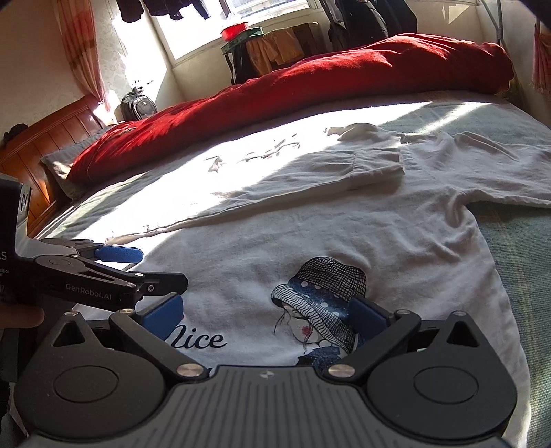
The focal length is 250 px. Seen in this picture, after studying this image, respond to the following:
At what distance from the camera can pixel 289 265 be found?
18.0 centimetres

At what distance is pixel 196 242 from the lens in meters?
0.249

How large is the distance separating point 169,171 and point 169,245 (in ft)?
1.244

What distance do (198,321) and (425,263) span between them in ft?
0.519

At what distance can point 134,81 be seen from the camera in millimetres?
1769

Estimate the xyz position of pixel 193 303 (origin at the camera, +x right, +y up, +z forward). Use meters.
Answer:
(-0.055, -0.051, 0.184)

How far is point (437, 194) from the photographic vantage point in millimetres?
179

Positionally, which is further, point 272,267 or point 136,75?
point 136,75

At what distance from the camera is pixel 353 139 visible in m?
0.321

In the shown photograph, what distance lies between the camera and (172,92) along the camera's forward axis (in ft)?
7.336

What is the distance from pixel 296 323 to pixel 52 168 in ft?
5.039

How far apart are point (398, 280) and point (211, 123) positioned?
2.170 ft

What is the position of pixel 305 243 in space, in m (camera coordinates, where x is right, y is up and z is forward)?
(0.029, -0.005, 0.192)

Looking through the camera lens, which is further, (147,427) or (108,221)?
(108,221)

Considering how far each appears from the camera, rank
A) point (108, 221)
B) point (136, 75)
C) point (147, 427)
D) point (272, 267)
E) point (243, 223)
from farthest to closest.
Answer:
point (136, 75) → point (108, 221) → point (243, 223) → point (272, 267) → point (147, 427)

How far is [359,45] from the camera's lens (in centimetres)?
111.7

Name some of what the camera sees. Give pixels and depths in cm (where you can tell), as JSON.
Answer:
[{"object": "red duvet", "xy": [310, 90], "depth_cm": 53.6}, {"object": "green bedspread", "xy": [517, 241]}]

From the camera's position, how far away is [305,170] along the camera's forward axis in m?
0.287
